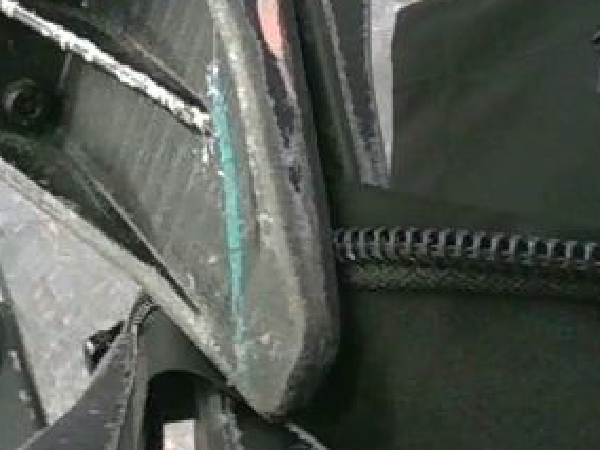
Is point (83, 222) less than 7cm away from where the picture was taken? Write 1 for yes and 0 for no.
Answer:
0
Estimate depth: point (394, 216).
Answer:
10.7cm
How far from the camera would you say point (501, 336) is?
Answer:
10.1cm
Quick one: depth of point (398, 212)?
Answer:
10.8cm
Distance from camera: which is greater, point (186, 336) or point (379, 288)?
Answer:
point (186, 336)
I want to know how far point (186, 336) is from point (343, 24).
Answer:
4.7cm
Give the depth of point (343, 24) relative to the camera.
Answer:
12.2cm
